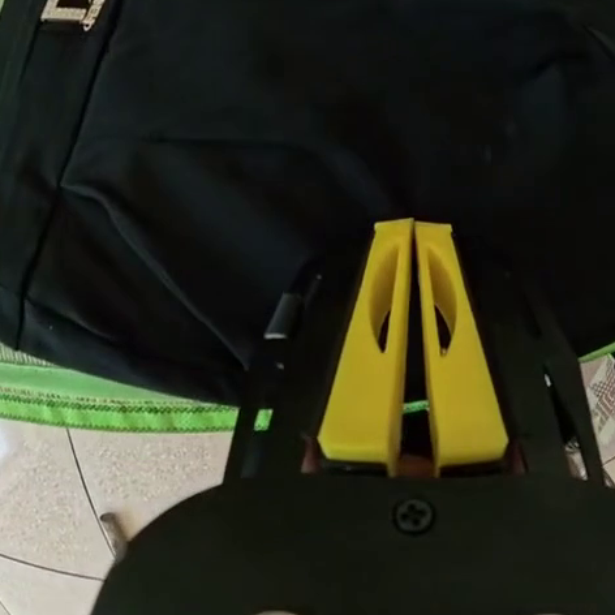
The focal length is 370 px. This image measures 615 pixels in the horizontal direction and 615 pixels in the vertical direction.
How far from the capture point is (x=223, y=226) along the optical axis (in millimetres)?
190

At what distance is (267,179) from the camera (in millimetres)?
192

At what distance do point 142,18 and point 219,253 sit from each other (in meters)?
0.150

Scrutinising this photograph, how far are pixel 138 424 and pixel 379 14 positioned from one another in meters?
0.302

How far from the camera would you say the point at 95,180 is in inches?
6.99

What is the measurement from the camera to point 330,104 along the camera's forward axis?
0.191 metres

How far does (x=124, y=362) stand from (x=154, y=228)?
74 mm

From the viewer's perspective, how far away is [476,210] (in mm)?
218

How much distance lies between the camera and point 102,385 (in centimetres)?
20.5

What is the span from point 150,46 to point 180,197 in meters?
0.093

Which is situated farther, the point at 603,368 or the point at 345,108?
the point at 603,368

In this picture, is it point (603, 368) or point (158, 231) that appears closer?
point (158, 231)

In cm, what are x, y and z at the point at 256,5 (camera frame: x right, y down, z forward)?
(-4.4, -17.7, 17.7)

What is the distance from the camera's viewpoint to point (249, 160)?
18.9 centimetres

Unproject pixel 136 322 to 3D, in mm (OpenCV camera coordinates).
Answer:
(-93, 11, 193)

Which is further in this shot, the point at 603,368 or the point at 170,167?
the point at 603,368

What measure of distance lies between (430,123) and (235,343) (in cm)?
17.9

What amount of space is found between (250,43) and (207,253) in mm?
123

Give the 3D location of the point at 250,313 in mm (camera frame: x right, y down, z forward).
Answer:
(-30, 3, 199)

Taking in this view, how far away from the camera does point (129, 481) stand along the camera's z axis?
926 millimetres

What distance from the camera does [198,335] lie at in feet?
0.655
